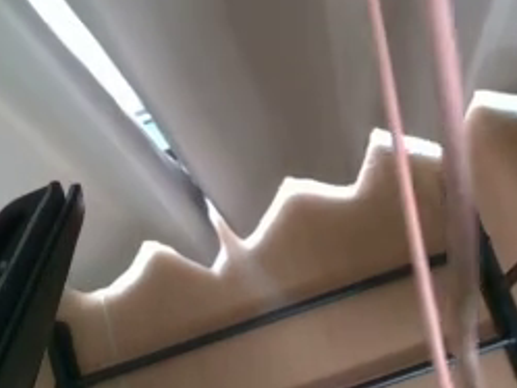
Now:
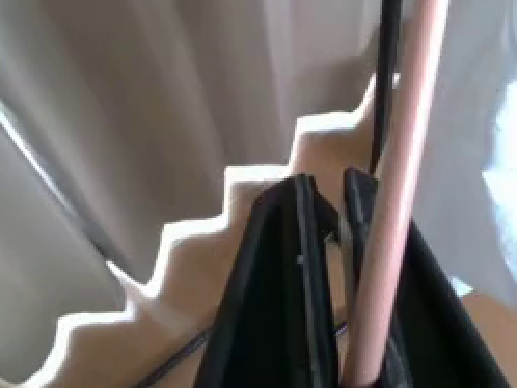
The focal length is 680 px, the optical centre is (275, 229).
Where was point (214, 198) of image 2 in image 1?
[352, 164]
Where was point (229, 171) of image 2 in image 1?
[374, 135]
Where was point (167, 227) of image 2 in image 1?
[287, 182]
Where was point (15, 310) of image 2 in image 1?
[94, 231]
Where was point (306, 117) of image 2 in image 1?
[486, 92]
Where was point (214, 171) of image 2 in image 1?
[359, 135]
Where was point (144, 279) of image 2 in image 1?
[243, 230]
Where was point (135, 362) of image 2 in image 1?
[208, 311]
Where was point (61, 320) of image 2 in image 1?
[145, 243]
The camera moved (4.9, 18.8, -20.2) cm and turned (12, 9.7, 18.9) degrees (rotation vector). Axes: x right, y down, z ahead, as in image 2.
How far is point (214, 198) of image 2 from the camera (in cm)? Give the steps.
Same point in image 1: (352, 164)
Lens distortion: small
Corrected for the turn = (352, 164) rotated by (-12, -9.7, -18.9) degrees = (236, 302)
Disparity in y = 302 - 198 = 104 px
Pixels from centre = 302 - 229 = 73 px
Depth = (focal length * move down - pixels from centre * move ahead) / disparity = (680 * 18.8 - 73 * (-20.2)) / 104 = (12784 - (-1474.6)) / 104 = 14258.6 / 104 = 137.1 cm
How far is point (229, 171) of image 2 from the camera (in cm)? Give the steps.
Same point in image 1: (374, 135)
Lens distortion: small
Corrected for the turn = (374, 135) rotated by (-12, -9.7, -18.9) degrees = (248, 268)
Disparity in y = 268 - 171 = 97 px
Pixels from centre = 268 - 229 = 39 px
Depth = (focal length * move down - pixels from centre * move ahead) / disparity = (680 * 18.8 - 39 * (-20.2)) / 97 = (12784 - (-787.8)) / 97 = 13571.8 / 97 = 139.9 cm
